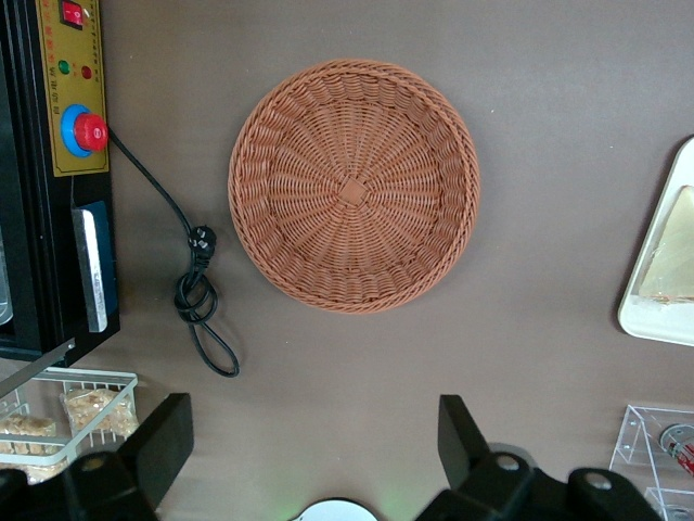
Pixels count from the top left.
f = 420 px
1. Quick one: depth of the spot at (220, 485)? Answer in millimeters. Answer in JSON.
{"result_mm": 694}
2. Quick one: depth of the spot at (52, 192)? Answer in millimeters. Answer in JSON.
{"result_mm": 452}
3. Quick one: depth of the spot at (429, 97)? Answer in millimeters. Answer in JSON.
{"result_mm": 452}
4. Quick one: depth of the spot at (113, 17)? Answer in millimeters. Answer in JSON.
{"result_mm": 505}
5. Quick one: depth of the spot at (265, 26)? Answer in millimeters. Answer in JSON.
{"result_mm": 496}
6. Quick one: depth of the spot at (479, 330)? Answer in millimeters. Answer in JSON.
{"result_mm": 583}
